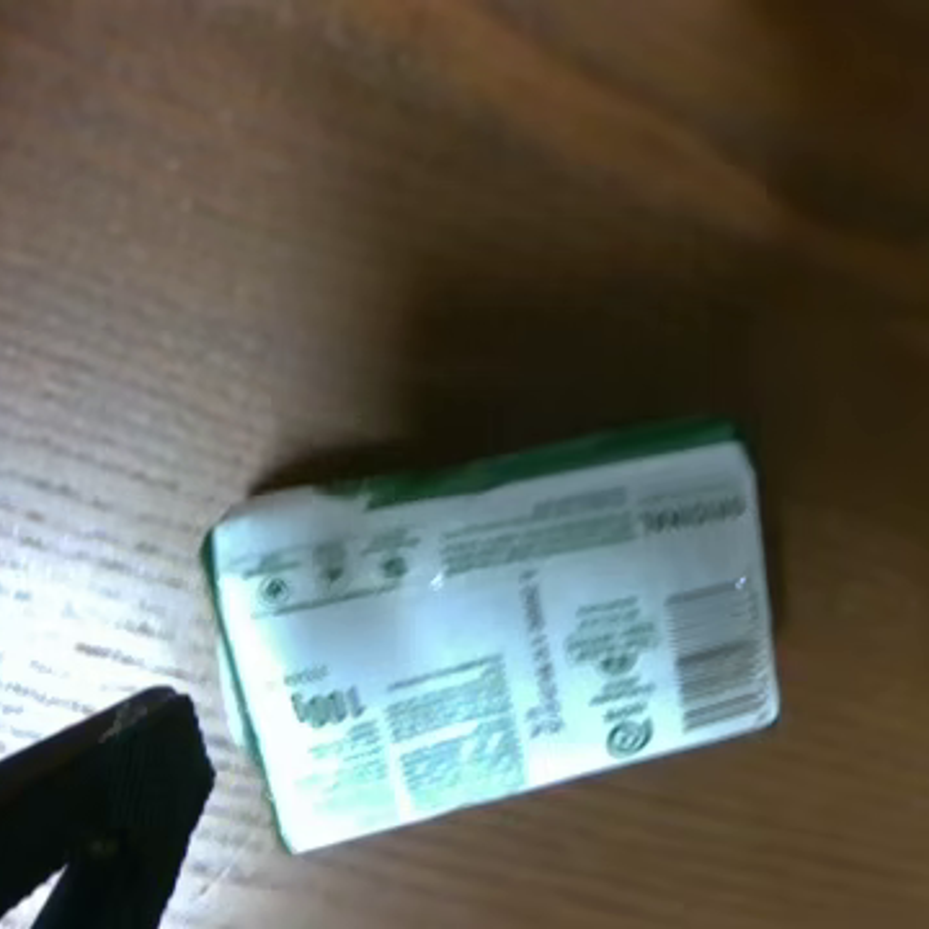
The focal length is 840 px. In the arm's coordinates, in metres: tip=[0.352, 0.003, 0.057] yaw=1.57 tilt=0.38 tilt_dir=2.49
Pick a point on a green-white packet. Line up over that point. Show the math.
Green-white packet: pixel (494, 633)
Going straight down, the gripper lands at: (532, 642)
Error right in the picture ≈ -0.006 m
Error up in the picture ≈ 0.002 m
Picture right, in the arm's axes = (cos(yaw), sin(yaw)) = (cos(1.57), sin(1.57)) = (0.001, 1.000)
Picture up, in the arm's axes = (-sin(yaw), cos(yaw)) = (-1.000, 0.001)
Move = error right · picture right + error up · picture up = -0.006 · (0.001, 1.000) + 0.002 · (-1.000, 0.001) = (-0.002, -0.006) m
Target = tip + move = (0.352, 0.003) + (-0.002, -0.006) = (0.350, -0.003) m
Length of the move = √((-0.002)² + (-0.006)²) = 0.006 m
Lined up already (within 0.02 m)? 0.006 < 0.02, so yes
